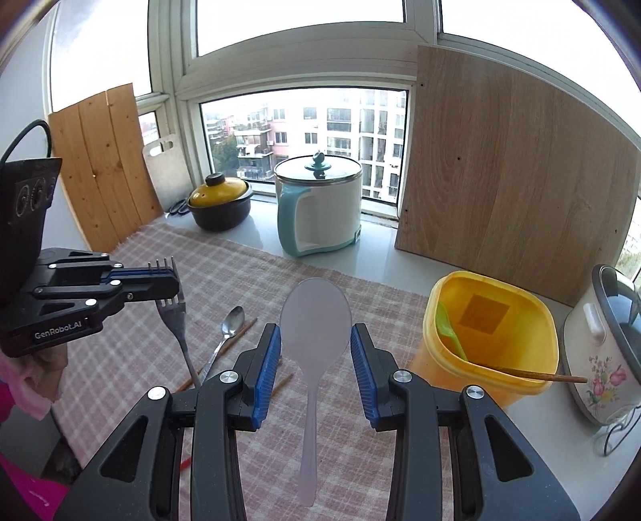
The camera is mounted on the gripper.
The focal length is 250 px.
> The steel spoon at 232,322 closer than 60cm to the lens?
Yes
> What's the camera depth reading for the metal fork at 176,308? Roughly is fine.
17cm
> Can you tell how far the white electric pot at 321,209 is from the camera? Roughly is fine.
41cm
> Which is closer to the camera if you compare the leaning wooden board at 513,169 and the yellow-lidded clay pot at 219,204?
The leaning wooden board
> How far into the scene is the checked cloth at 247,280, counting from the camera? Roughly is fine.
42cm
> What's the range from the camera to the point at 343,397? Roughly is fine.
26cm
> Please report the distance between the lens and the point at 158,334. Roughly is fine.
33cm
